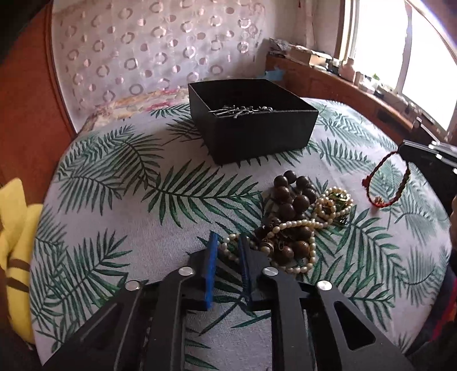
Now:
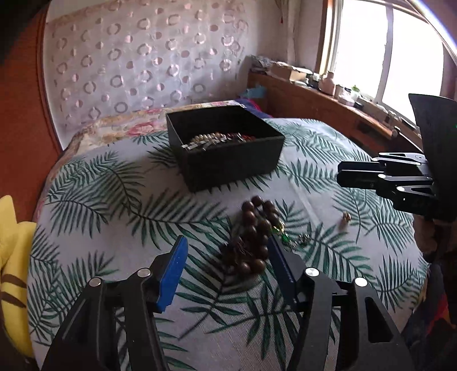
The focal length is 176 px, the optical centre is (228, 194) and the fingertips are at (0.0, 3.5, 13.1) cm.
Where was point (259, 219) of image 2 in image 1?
[293, 196]
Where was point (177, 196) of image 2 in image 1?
[201, 168]
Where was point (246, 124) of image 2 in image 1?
[274, 97]
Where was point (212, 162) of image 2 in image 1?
[241, 132]
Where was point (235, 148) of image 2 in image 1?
[268, 117]
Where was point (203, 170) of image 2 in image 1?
[233, 139]
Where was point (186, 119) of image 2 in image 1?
[211, 89]
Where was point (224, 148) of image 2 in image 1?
[256, 116]
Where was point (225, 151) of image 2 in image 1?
[256, 120]
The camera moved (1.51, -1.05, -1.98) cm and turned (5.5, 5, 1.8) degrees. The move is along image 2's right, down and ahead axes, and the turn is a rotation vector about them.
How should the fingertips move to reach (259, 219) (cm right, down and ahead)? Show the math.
Match in image 1: (293, 196)
Lens distortion: too large to triangulate
Depth by eye ≈ 16.6 cm
Right of the camera = (x - centre x) · depth / focal length = (259 - 228) · 16.6 / 176 = 2.9 cm
Down from the camera = (y - centre y) · depth / focal length = (219 - 194) · 16.6 / 176 = 2.4 cm
Offset = (right, down, depth) - fingertips = (2.9, 2.4, 16.6) - (0.0, 3.5, 13.1) = (2.9, -1.1, 3.5) cm
Between the fingers? no
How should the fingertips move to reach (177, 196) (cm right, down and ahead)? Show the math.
Match in image 1: (201, 168)
Lens distortion: small
Without the rotation = (201, 168) rotated by (-5.5, -5, -1.8) degrees = (185, 186)
Disparity in y = 186 - 196 = -10 px
Pixels from centre = 186 - 194 = -8 px
Depth = (focal length · move down - pixels from centre · move ahead) / disparity = (176 · (-1.05) - (-8) · (-1.98)) / (-10) = (-184.8 - 15.84) / (-10) = -200.64 / (-10) = 20.1 cm
Right of the camera ≈ -6.0 cm
Down from the camera ≈ 0.3 cm
Offset = (right, down, depth) - fingertips = (-6.0, 0.3, 20.1) - (0.0, 3.5, 13.1) = (-6.0, -3.2, 7.0) cm
Between the fingers? no
